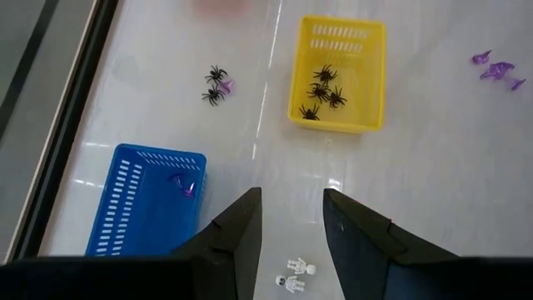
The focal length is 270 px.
In this picture, how far from the camera is the blue basket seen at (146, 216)?
36 centimetres

With depth held fixed, what translation aligns the gripper with the blue basket?
Left 17 centimetres, then down 15 centimetres

distance from camera to the tiny black plastic spider seen at (306, 112)?
38 centimetres

The tiny black plastic spider seen at (306, 112) is on the left or the right of the end effector?
Right

The small black plastic spider seen at (213, 95) — left of the gripper or not?
Yes

What's the approach-axis offset to the small black plastic spider seen at (213, 95) from the fingertips?
30 centimetres

